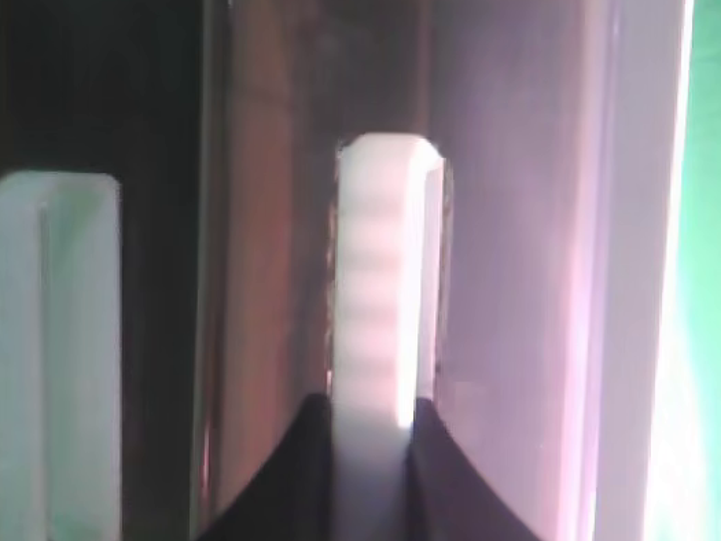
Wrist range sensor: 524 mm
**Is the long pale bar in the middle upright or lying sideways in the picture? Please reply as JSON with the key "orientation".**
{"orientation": "upright"}

**does the white handle located at (379, 283) sit further than 5 cm away from the lens**
yes

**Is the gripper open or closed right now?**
It looks closed or nearly closed, with the dark fingertips at the bottom on either side of the pale bar.

**How far is the surface at (714, 287) away from the surface at (692, 301)?**
1.3 cm

**Report the depth value at the surface at (352, 371).**
9.9 cm

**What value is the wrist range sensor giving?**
The wrist range sensor reads 524 mm.

**Can you measure the white handle located at (379, 283) to the surface at (360, 460)?**
2.6 cm

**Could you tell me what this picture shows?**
It is a blurry close-up of a long, pale bar-shaped object in front of a shiny, brownish-grey surface, with another pale upright piece at the left, dark shapes at the bottom and a bright green area at the right.

